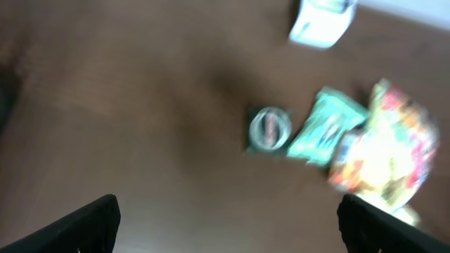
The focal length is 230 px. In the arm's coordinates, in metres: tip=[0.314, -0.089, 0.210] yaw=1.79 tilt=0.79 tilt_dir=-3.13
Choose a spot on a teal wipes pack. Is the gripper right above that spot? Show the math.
Teal wipes pack: pixel (338, 114)
Going straight down, the gripper lands at: (191, 202)
Offset right in the picture: about 0.214 m
Offset up in the picture: about 0.129 m
Picture right, in the arm's axes = (cos(yaw), sin(yaw)) = (cos(1.79), sin(1.79)) = (-0.217, 0.976)
Picture up, in the arm's axes = (-sin(yaw), cos(yaw)) = (-0.976, -0.217)
Move = offset right * picture right + offset up * picture up = 0.214 * (-0.217, 0.976) + 0.129 * (-0.976, -0.217) = (-0.172, 0.181) m
New position = tip + move = (0.314, -0.089) + (-0.172, 0.181) = (0.142, 0.092) m
Distance to move = sqrt((-0.172)^2 + 0.181^2) = 0.250 m
Lined up (within 0.02 m)? 0.250 >= 0.02, so no
